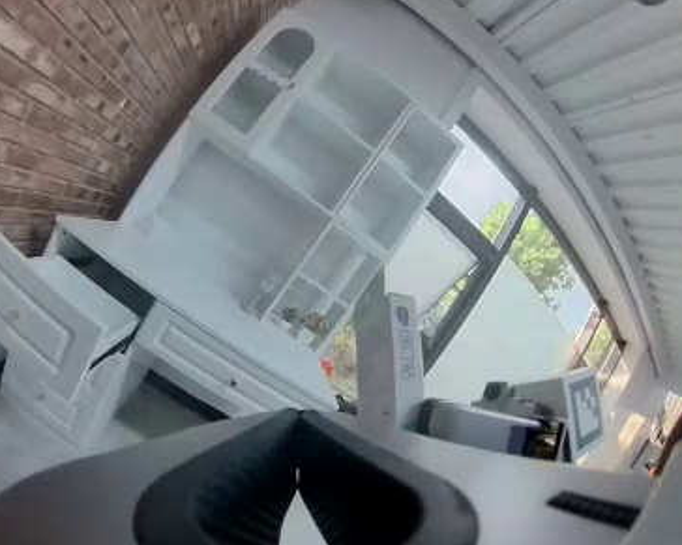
Q1. What's the camera-distance offset of pixel x=353, y=96 beyond pixel x=298, y=45? Roughly is fine.
A1. around 30 centimeters

Q2. Tell me the depth offset from pixel x=216, y=98 to pixel x=478, y=120. Roughly is fine.
A2. around 101 centimeters

Q3. Work out how far pixel x=386, y=79 is from the camera's viewpoint. Roughly is fine.
A3. around 110 centimeters

Q4. What's the depth to pixel x=178, y=205? Roughly is fine.
A4. around 119 centimeters

Q5. what is distance of pixel x=401, y=218 to the camera
Roughly is fine.
A5. around 129 centimeters

Q6. Report the point-to-point distance between pixel x=298, y=45 and pixel x=478, y=120. Roughly is fine.
A6. around 154 centimeters

Q7. Now find how far pixel x=386, y=79 is from pixel x=216, y=98. Roughly is fine.
A7. around 72 centimeters

Q8. How distant is pixel x=401, y=218 from pixel x=353, y=96? Roughly is fine.
A8. around 67 centimeters

